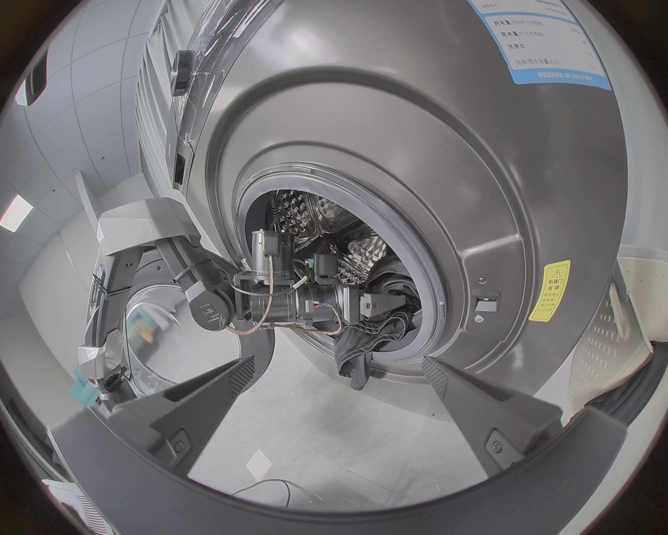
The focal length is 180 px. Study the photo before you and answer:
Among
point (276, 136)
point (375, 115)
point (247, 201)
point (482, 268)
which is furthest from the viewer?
point (247, 201)

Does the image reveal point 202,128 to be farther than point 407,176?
Yes

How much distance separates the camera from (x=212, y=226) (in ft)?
1.068

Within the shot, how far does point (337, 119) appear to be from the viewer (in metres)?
0.098

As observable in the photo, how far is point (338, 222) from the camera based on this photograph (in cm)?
54.7

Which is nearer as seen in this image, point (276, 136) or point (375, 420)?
point (276, 136)

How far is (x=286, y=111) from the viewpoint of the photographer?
108 mm

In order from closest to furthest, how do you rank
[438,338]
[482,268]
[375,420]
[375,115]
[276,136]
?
[375,115]
[482,268]
[276,136]
[438,338]
[375,420]

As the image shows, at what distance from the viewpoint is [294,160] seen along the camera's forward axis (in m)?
0.138

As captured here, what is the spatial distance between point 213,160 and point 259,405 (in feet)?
2.797

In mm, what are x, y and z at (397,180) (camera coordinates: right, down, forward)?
(41, -56, 107)

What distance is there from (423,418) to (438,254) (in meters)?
0.517

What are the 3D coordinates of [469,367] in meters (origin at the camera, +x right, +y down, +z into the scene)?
(0.167, 0.123, 0.172)

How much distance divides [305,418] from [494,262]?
697 millimetres

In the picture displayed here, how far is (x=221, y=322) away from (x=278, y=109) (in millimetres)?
235

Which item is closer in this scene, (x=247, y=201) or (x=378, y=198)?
(x=378, y=198)

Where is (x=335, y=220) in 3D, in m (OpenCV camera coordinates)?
(0.003, -0.145, 0.551)

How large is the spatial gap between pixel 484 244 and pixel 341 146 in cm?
11.6

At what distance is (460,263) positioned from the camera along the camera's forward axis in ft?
0.377

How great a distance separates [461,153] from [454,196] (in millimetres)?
26

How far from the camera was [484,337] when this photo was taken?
0.135m

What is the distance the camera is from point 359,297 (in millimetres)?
225

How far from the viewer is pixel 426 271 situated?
13.1cm
